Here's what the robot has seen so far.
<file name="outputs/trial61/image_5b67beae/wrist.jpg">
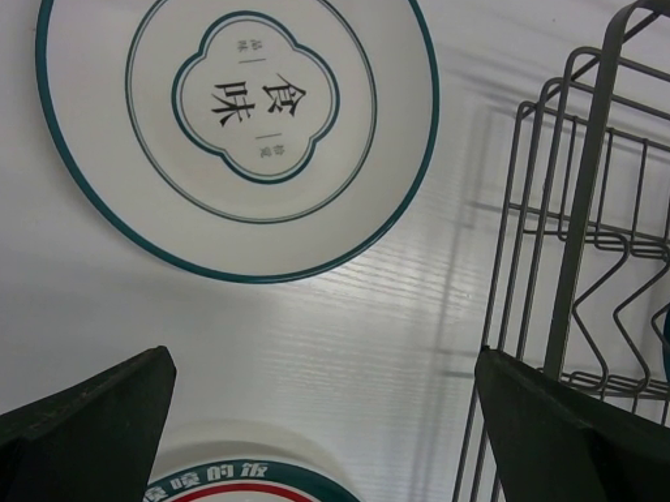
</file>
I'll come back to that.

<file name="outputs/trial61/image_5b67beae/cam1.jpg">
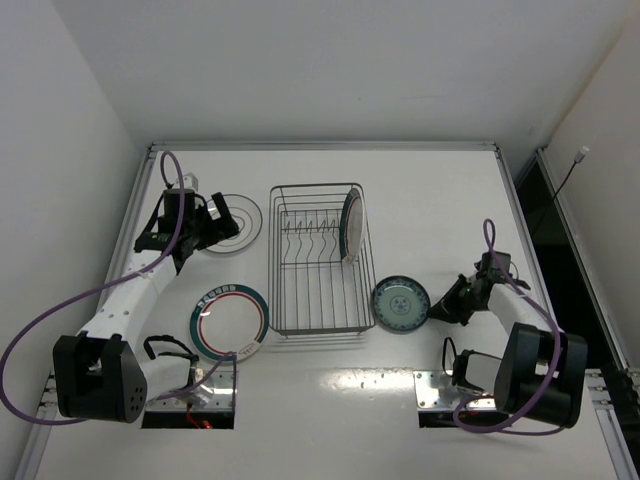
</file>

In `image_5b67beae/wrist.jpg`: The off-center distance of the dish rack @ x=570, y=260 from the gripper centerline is 10.5 cm to the right.
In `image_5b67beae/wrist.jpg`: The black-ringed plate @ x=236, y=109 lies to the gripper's left.
